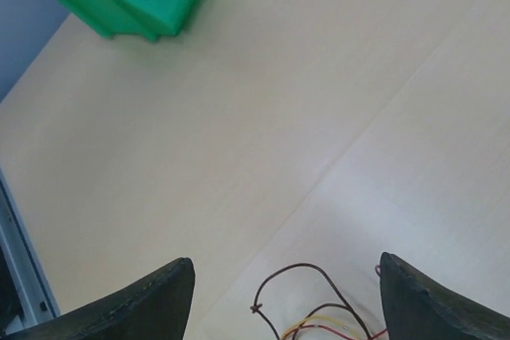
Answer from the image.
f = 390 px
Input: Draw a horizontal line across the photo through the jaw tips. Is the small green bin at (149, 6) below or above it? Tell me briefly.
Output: In the photo, the small green bin at (149, 6) is above the jaw tips.
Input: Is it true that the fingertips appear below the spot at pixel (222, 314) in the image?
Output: No.
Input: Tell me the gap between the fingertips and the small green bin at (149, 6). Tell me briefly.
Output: About 339 millimetres from the small green bin.
